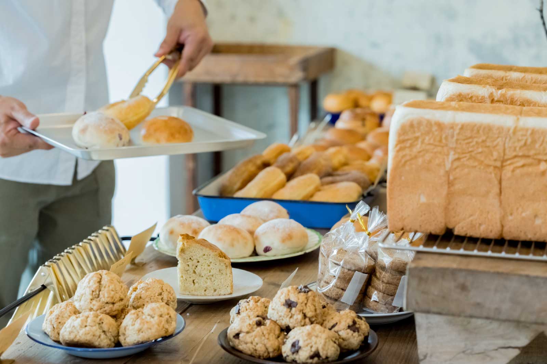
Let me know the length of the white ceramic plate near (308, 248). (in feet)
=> 1 ft
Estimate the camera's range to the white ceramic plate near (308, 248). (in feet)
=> 5 ft
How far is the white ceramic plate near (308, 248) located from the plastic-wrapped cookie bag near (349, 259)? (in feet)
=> 1 ft
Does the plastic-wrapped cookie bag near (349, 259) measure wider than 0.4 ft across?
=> no
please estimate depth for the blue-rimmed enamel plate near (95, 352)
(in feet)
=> 4 ft
